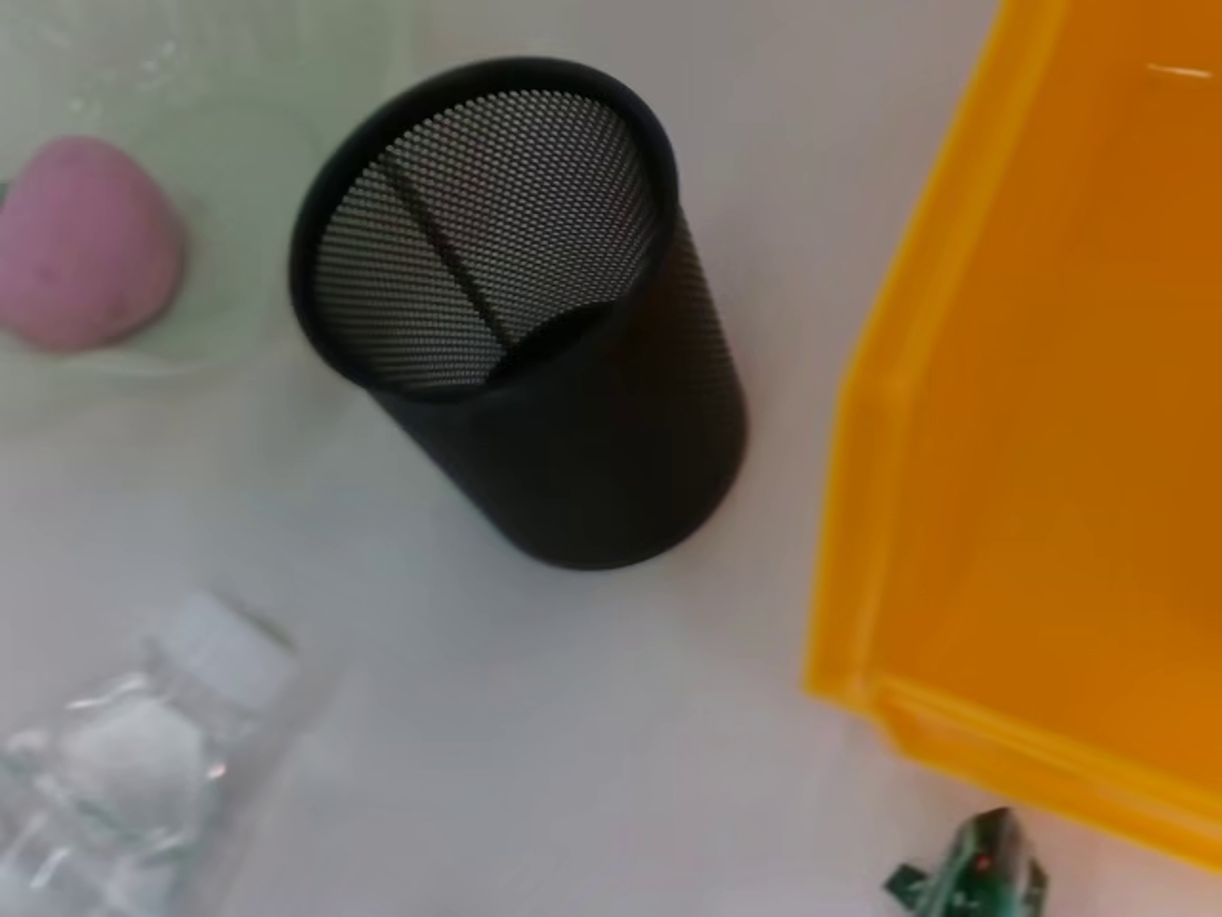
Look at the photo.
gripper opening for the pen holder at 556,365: 7.6 centimeters
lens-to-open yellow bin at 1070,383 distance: 29.3 centimeters
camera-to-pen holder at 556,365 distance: 21.6 centimeters
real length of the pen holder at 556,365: 12.4 centimeters
